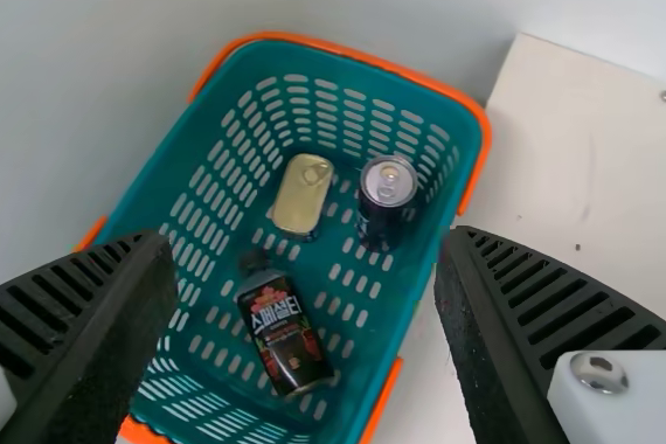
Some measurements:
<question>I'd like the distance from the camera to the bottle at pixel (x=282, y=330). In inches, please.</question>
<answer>about 18 in</answer>
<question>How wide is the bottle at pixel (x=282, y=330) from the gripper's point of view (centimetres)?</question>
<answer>about 6 cm</answer>
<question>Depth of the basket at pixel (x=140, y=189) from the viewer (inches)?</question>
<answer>about 15 in</answer>
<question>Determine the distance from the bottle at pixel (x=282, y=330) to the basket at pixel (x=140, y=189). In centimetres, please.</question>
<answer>about 20 cm</answer>
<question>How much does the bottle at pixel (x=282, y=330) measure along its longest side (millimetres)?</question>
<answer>about 161 mm</answer>
